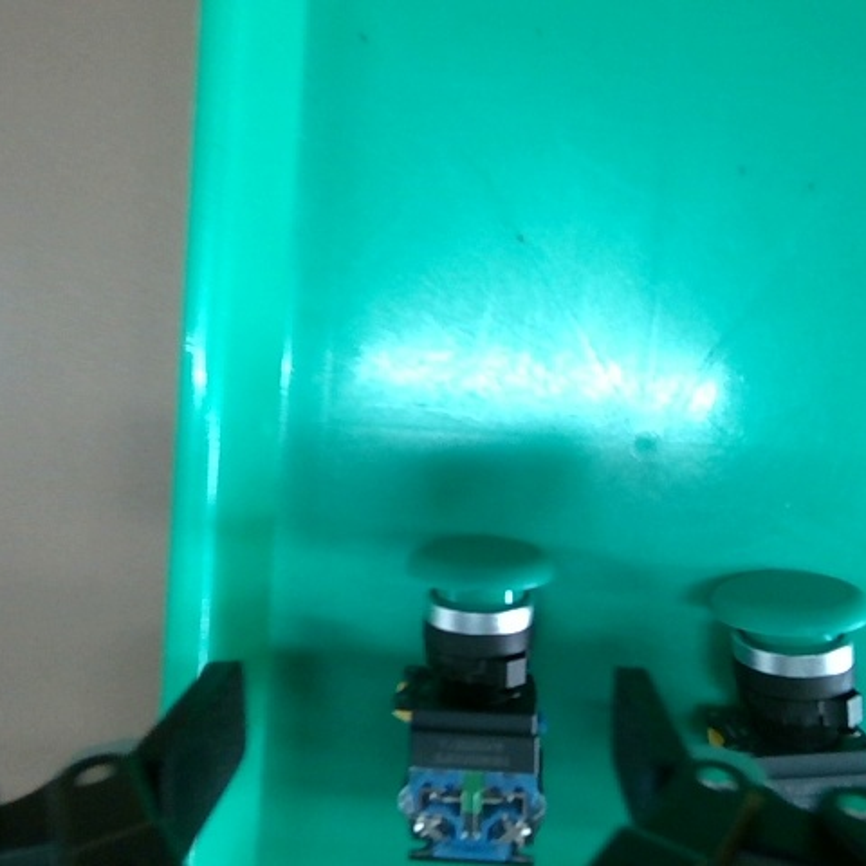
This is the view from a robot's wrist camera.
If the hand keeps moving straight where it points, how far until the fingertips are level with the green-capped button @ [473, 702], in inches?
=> The gripper's remaining advance to be level with the green-capped button @ [473, 702] is 0.4 inches.
